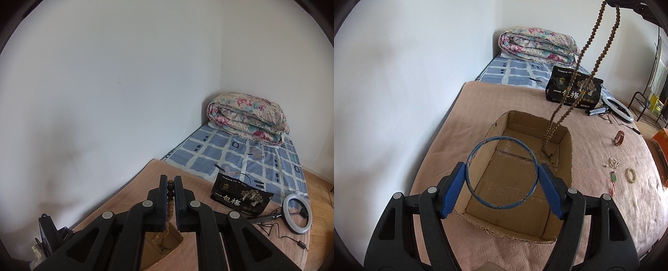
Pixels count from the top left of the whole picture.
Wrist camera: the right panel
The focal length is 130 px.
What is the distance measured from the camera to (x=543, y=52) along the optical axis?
90.7 centimetres

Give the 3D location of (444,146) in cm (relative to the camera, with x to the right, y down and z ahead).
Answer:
(-14.4, 3.7, 30.2)

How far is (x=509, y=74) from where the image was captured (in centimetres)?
70.8

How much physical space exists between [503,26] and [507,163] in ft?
4.986

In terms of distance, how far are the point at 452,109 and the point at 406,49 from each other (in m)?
0.257

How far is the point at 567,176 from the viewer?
210 millimetres

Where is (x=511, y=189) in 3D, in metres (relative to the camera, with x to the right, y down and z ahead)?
(0.020, 0.114, 0.235)

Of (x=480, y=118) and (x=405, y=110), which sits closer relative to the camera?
(x=405, y=110)

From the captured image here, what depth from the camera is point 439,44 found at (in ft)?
0.874

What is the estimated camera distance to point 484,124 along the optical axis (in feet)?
1.209

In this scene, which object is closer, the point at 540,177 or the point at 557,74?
the point at 540,177

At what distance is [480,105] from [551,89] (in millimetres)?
271

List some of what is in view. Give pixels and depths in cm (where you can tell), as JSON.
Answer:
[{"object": "necklace", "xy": [582, 52]}, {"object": "ring light", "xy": [619, 110]}, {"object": "green pendant", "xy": [613, 178]}, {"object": "brown watch", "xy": [619, 139]}, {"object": "cream bead bracelet", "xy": [631, 175]}, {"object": "folded floral quilt", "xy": [538, 44], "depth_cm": 87.0}]

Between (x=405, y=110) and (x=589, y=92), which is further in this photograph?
(x=589, y=92)

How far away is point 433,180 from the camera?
0.773 ft

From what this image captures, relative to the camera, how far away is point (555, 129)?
0.287 metres

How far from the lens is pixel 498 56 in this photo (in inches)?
40.10

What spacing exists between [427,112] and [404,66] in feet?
0.479
